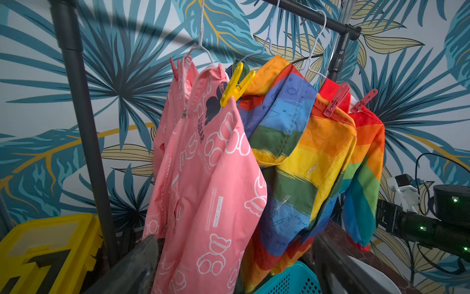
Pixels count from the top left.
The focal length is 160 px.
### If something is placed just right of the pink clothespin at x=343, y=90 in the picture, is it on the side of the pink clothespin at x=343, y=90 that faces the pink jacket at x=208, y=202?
no

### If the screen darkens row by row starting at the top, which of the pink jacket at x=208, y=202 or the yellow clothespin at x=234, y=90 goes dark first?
the yellow clothespin

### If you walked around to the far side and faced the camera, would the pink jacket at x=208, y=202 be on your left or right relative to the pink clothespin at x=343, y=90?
right

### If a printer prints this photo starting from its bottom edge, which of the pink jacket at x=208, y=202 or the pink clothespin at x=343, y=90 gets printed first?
the pink jacket

